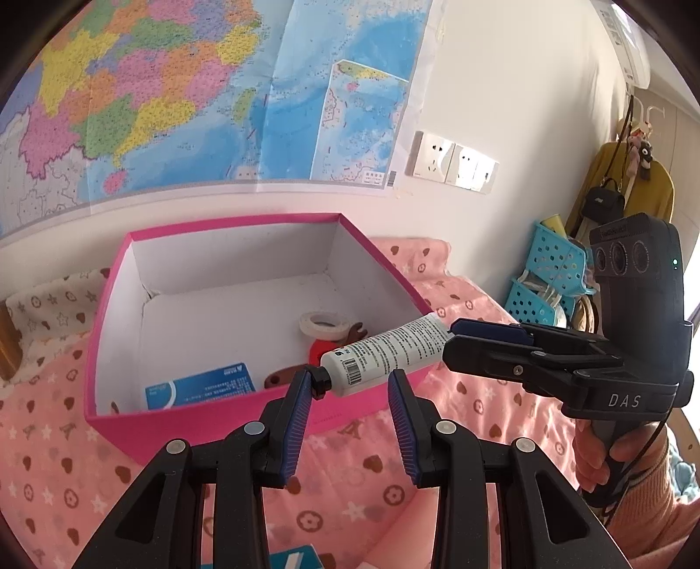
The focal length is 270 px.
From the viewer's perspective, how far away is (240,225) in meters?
0.305

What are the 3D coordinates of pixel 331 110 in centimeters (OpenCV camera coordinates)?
(-2.6, -26.6, 29.1)

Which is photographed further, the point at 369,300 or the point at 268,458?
the point at 369,300

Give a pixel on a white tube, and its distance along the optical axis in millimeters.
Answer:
(385, 352), 139 millimeters

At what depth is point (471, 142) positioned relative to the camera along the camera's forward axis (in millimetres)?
417

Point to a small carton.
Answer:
[289,558]

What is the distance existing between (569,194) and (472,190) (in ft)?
2.235

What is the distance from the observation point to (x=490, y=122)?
0.399 m

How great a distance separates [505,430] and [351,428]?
0.190 meters

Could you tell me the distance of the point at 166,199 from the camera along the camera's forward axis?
26.5 centimetres

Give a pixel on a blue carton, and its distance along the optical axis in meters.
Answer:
(201, 388), 0.210 meters

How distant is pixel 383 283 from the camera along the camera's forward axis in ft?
1.000

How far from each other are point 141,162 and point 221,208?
13.5 centimetres

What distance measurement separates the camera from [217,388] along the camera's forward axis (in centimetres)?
21.4

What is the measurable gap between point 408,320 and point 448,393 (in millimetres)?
109

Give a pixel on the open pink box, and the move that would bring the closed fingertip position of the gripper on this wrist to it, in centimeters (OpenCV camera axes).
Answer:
(188, 431), offset (-10.6, 4.6, 0.9)

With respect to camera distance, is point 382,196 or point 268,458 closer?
point 268,458

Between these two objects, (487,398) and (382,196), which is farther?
(382,196)

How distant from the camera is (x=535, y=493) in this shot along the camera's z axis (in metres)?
0.044

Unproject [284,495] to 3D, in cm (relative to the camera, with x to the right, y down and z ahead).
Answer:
(-5.6, 15.7, 18.1)

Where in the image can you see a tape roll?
(326, 324)

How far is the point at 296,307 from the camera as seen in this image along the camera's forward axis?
0.355 m
